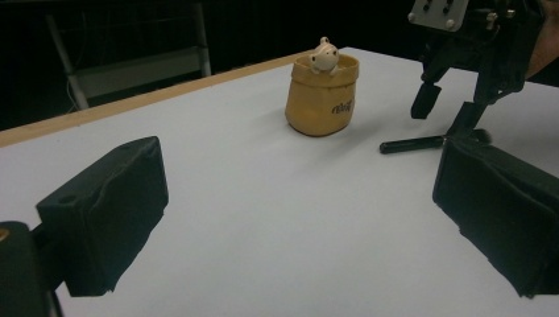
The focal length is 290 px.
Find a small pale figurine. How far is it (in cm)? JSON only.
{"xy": [323, 54], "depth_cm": 28.3}
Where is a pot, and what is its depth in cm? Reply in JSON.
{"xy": [322, 99], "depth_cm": 31.4}
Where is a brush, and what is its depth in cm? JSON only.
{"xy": [411, 143], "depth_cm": 31.3}
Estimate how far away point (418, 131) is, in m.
0.355
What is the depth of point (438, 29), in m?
0.252
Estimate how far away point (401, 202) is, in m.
0.247
